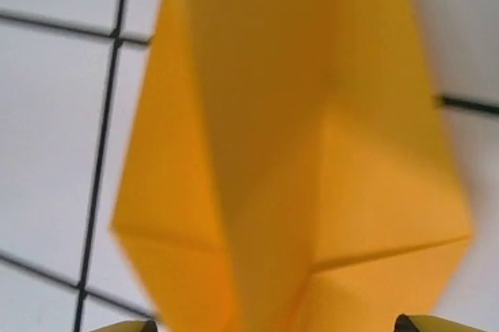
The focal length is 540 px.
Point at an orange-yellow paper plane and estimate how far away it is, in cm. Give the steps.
Position in the image: (293, 213)
Edges: (122, 240), (449, 151)
Span in the image = √((449 − 122)² + (240 − 151)²) = 339 px
Real span ≈ 9.7 cm
Distance = focal length × real span ÷ span in the image = 540 × 9.7 ÷ 339 = 15.5 cm
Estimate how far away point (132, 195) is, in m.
0.156
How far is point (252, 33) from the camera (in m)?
0.135
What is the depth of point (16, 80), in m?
0.217
